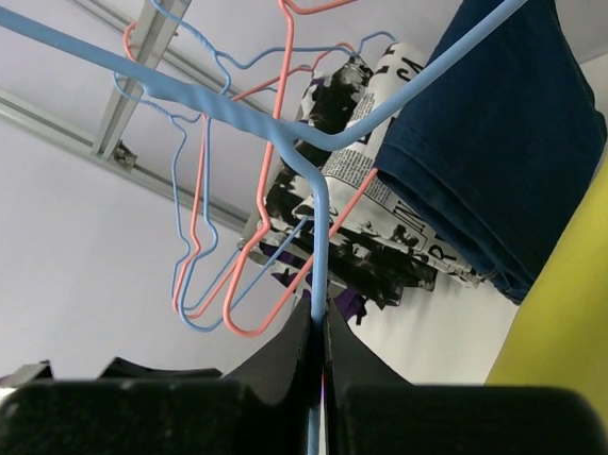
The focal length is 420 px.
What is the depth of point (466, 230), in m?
0.346
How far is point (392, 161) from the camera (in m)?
0.318
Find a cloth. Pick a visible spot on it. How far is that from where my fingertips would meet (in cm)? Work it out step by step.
Where the fingertips would meet: at (319, 304), depth ≈ 14.9 cm
Cloth: at (492, 154), depth ≈ 35.0 cm
Forward = object depth - fingertip depth = 35.0 - 14.9 = 20.1 cm
Right of the fingertips ≈ 14.4 cm
Down from the fingertips ≈ -10.4 cm
Total distance = √(forward² + right² + down²) = √(20.1² + 14.4² + (-10.4)²) = 26.8 cm
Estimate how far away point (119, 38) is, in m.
0.798
